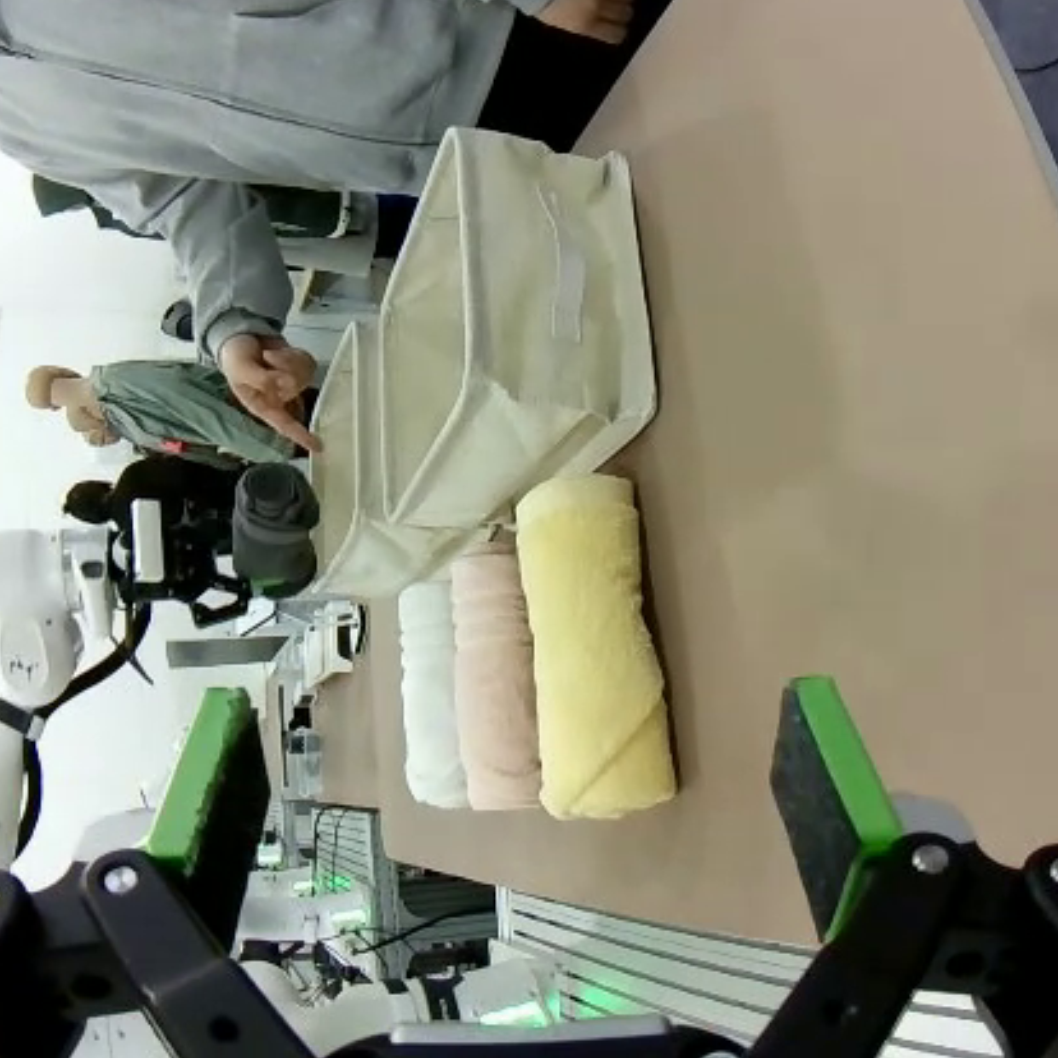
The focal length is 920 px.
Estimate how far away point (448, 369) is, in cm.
83.7
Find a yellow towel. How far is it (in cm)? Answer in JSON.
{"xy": [599, 652], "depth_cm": 54.3}
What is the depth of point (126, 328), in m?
5.37
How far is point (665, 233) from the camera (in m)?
0.60
